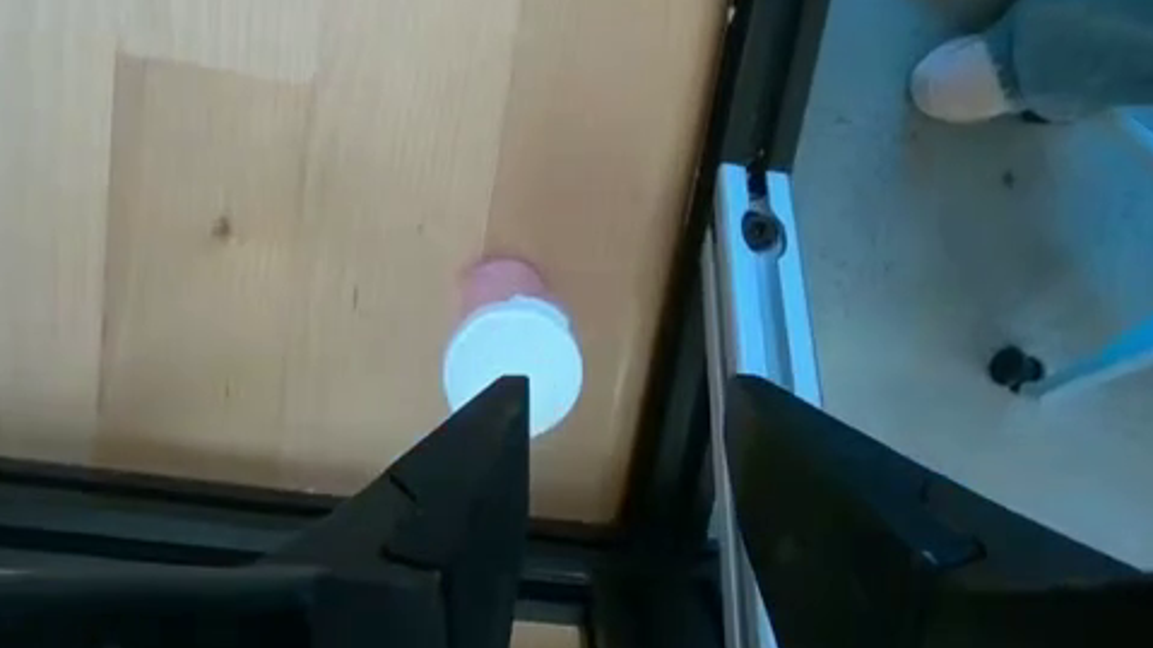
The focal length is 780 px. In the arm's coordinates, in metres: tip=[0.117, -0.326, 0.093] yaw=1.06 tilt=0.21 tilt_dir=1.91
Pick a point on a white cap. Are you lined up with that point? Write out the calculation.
White cap: at (513, 340)
Spot straight below the gripper: (574, 339)
Gap right in the image ~ -0.012 m
Gap up in the image ~ 0.000 m
Image right, in the arm's axes = (cos(yaw), sin(yaw)) = (cos(1.06), sin(1.06)) = (0.489, 0.872)
Image up, in the arm's axes = (-sin(yaw), cos(yaw)) = (-0.872, 0.489)
Move = gap right * image right + gap up * image up = -0.012 * (0.489, 0.872) + 0.000 * (-0.872, 0.489) = (-0.006, -0.010) m
Target = tip + move = (0.117, -0.326) + (-0.006, -0.010) = (0.111, -0.336) m
Length of the move = sqrt((-0.006)**2 + (-0.010)**2) = 0.012 m
Lined up (within 0.02 m)? 0.012 < 0.02, so yes
